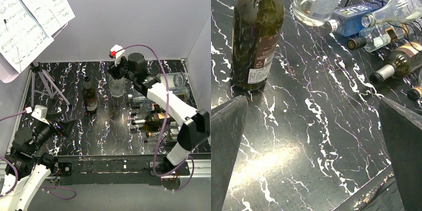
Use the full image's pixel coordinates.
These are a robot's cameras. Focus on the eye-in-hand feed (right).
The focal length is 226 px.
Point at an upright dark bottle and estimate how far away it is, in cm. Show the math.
Location: (257, 27)
Edges: (233, 11), (284, 15)
Apparent size = √((284 - 233)² + (15 - 11)²) = 51 px
Actual size ≈ 7.2 cm
Depth = focal length × actual size / apparent size = 226 × 7.2 / 51 = 31.9 cm
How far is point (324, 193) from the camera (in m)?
0.38
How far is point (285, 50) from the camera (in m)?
0.55
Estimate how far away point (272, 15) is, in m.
0.32
